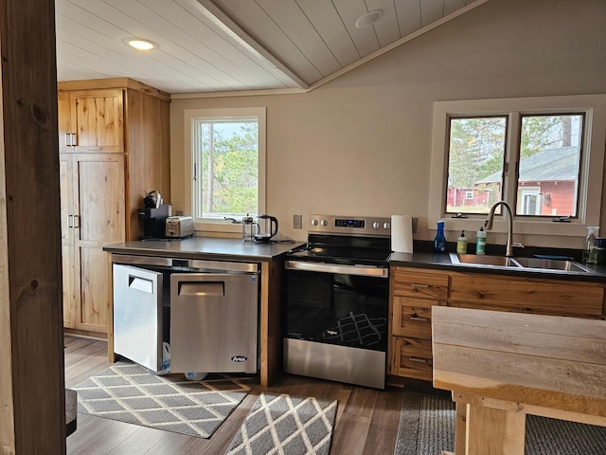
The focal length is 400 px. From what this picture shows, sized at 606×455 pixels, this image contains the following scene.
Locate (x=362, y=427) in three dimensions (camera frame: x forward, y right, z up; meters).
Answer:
(2.15, 0.32, -1.07)

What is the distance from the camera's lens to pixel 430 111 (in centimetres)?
288

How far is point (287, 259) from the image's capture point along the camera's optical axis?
2.66m

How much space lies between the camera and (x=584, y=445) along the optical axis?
6.70 feet

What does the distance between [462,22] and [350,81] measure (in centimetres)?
84

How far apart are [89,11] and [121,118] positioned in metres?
1.20

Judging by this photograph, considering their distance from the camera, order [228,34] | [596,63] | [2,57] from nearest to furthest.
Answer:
[2,57] → [228,34] → [596,63]

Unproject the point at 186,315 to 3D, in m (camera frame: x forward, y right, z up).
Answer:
(2.57, -0.75, -0.56)

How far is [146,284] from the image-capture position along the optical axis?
264 centimetres

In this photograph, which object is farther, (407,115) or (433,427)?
(407,115)

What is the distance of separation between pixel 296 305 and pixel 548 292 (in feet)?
4.87

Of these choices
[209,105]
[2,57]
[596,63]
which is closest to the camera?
[2,57]

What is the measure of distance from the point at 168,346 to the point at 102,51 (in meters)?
1.92

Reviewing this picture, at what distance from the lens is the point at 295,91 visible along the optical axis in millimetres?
3184

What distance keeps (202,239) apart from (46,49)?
2.64m

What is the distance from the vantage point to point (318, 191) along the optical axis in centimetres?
319

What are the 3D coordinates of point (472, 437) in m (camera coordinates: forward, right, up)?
(1.10, 0.47, -0.58)

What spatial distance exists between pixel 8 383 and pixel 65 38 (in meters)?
2.19

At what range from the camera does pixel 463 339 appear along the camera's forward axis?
131 cm

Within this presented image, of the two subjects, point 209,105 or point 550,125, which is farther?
point 209,105

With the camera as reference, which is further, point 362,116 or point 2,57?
point 362,116

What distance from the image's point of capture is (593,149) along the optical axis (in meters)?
2.58

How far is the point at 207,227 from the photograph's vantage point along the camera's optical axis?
3494 millimetres
